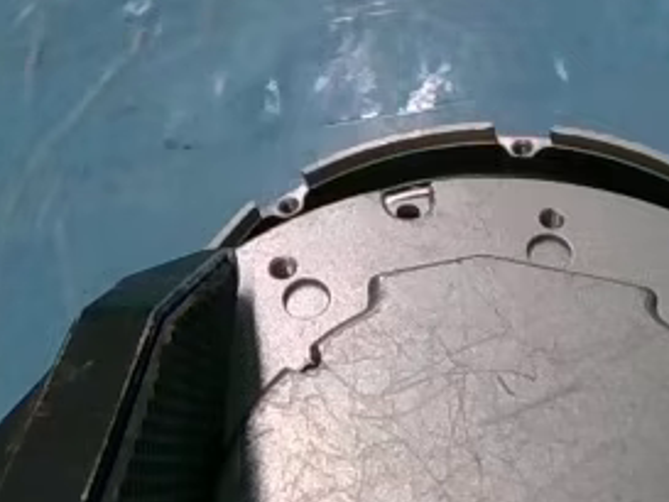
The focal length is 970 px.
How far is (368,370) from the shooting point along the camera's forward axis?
93 mm

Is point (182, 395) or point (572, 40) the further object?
point (572, 40)

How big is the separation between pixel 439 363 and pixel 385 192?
0.078ft

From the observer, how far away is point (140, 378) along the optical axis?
0.257 feet

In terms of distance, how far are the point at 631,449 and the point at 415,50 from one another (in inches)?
4.55

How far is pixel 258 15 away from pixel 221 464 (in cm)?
12.8

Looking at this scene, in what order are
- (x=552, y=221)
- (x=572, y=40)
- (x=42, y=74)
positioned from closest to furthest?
(x=552, y=221) → (x=572, y=40) → (x=42, y=74)

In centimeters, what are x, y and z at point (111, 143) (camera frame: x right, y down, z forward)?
(-4.3, -2.1, 18.9)

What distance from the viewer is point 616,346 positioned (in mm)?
92

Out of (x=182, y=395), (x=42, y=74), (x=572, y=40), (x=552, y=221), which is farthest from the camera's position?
(x=42, y=74)

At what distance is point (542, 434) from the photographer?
0.286 ft

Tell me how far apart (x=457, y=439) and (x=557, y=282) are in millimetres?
20

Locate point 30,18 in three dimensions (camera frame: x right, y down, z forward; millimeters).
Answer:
(-68, -52, 217)

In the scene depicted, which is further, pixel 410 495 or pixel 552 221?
pixel 552 221

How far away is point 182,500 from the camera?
3.22 inches

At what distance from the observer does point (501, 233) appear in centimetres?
10.4

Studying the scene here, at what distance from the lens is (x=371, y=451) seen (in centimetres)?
8.8

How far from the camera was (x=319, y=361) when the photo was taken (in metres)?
0.095

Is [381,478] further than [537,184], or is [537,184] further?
[537,184]

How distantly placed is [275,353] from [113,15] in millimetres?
134

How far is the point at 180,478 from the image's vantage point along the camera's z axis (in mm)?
82

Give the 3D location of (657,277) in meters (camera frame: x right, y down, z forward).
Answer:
(0.034, 0.003, 0.100)
